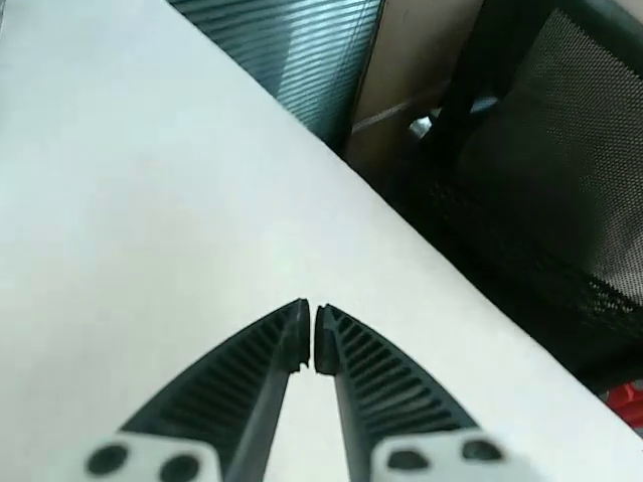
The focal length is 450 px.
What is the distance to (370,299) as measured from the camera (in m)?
0.39

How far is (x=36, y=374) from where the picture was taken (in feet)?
0.96

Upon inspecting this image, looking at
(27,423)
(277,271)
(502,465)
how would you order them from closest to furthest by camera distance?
1. (502,465)
2. (27,423)
3. (277,271)

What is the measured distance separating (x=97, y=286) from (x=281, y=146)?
8.47 inches

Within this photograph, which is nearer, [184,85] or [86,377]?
[86,377]

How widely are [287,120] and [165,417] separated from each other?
0.42 m

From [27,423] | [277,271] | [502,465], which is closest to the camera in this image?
[502,465]

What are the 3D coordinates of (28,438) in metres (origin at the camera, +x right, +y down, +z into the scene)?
(-0.175, 0.118, 0.273)

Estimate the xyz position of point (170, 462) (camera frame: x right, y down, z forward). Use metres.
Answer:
(-0.024, 0.036, 0.074)

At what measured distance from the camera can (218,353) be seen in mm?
108

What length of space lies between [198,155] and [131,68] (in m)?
0.12

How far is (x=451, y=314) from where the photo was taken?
16.08 inches

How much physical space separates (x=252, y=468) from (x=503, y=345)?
367mm

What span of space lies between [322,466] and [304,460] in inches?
0.53

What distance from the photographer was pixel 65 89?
0.42 metres

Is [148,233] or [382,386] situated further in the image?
[148,233]

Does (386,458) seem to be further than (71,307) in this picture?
No

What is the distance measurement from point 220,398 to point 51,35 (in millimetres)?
486

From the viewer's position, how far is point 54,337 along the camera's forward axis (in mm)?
306

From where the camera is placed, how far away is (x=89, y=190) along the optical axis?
370mm

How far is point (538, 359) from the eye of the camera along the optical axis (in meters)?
0.41

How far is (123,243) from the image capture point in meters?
0.35

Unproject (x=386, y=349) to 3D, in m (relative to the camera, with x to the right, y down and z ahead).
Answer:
(0.016, 0.027, 0.112)
